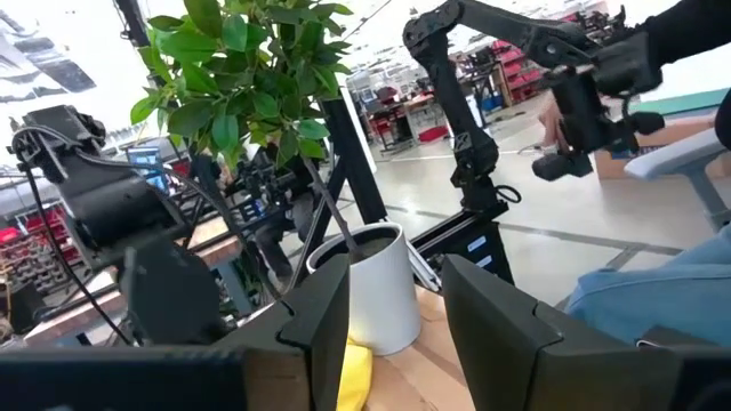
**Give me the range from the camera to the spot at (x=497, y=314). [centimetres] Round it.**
7

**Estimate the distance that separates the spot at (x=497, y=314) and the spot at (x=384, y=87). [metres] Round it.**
5.45

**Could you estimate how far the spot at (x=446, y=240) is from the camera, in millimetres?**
706

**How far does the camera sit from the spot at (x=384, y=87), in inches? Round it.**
206

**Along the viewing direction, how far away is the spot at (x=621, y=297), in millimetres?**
445

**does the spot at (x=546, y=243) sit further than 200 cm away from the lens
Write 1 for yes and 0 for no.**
1

